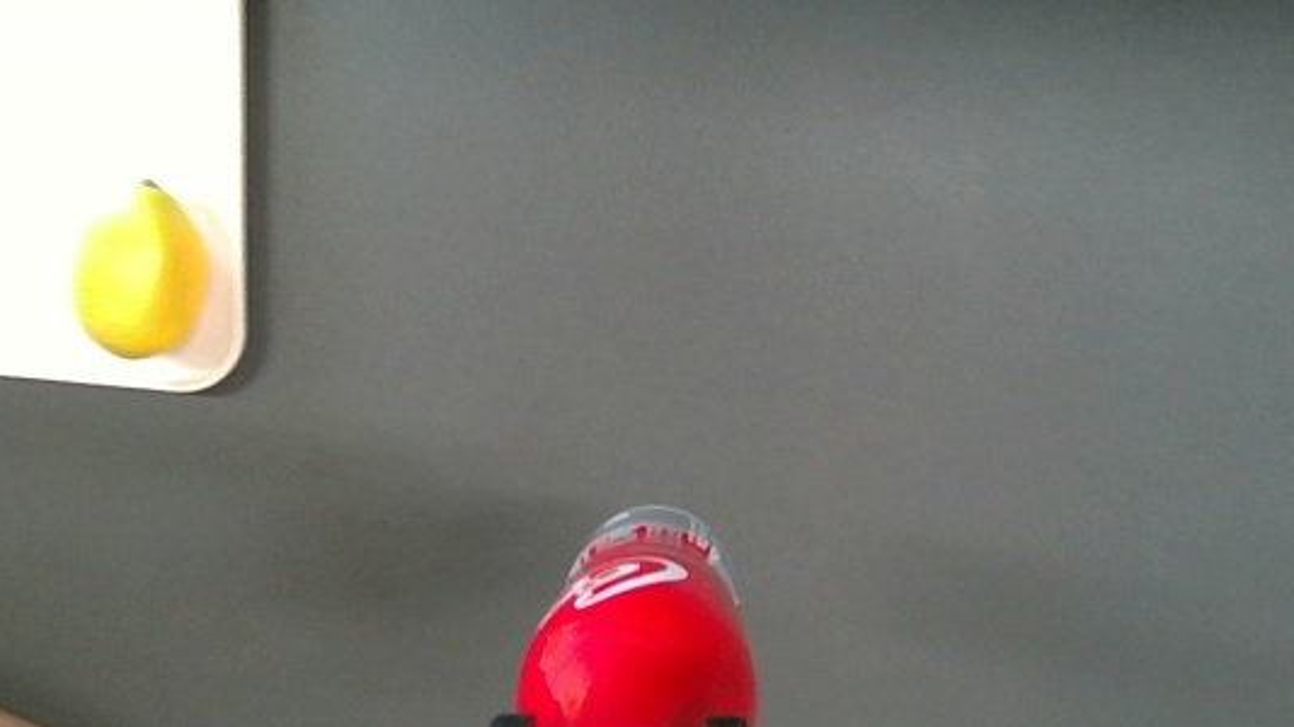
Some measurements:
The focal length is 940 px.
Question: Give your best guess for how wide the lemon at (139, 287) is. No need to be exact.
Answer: Looks like 67 millimeters.

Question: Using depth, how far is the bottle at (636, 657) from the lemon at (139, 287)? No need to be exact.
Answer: Roughly 379 millimeters in a straight line.

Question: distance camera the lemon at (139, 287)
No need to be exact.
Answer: Around 433 millimeters.

